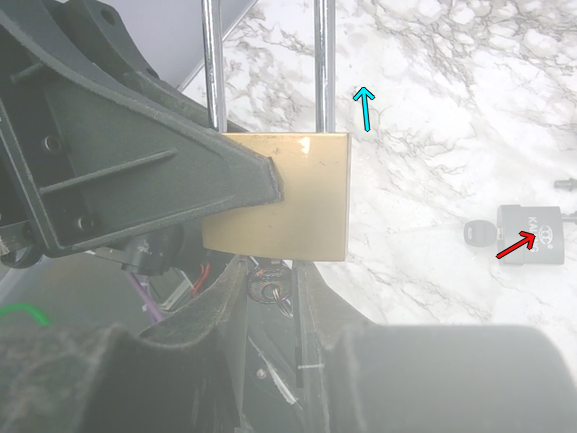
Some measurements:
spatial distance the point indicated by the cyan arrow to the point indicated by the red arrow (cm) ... 25.4
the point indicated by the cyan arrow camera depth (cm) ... 44.3
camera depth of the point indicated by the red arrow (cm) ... 31.0
